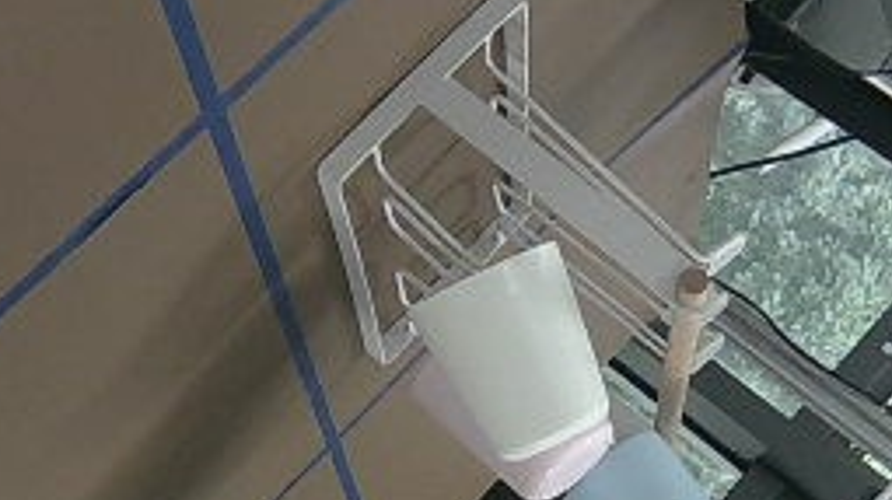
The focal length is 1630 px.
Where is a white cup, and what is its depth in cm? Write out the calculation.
Pixel: (508, 337)
Edges: (479, 275), (562, 441)
Span in the image = √((562 − 479)² + (441 − 275)²) = 186 px
Physical span ≈ 8.2 cm
Distance from the camera = focal length × physical span / span in the image = 1630 × 8.2 / 186 = 71.9 cm
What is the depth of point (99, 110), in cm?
57.3
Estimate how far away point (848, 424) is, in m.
1.403
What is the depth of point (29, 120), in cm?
54.4
